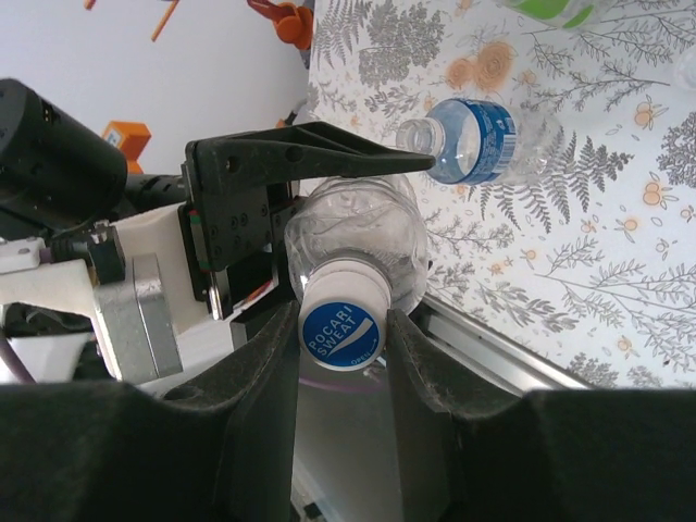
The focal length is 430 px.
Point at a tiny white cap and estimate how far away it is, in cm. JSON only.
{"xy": [346, 301], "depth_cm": 13.2}
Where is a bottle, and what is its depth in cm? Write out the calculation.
Location: (356, 239)
Opposite edges: (290, 281), (426, 262)
Span in the image = √((426 − 290)² + (281 − 262)²) = 137 px
Physical span ≈ 5.9 cm
Depth = focal length × physical span / span in the image = 430 × 5.9 / 137 = 18.5 cm
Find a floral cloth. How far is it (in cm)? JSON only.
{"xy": [573, 263], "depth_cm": 36.9}
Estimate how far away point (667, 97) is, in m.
0.303
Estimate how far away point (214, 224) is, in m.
0.197
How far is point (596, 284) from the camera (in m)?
0.355
